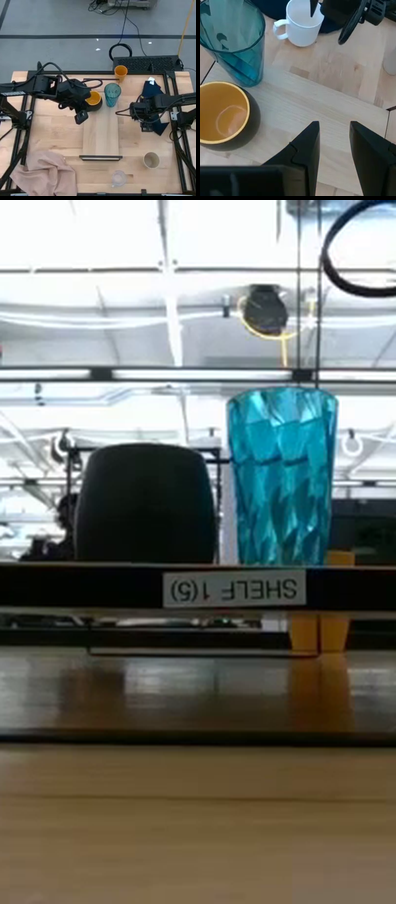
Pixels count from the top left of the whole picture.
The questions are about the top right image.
Operator: what's the forward distance to the dark mug at (212,113) from the fingertips along the gripper's axis
Round it.
Robot: 0.18 m
Operator: The dark mug at (212,113), relative to the gripper: left side or right side?
Robot: Left
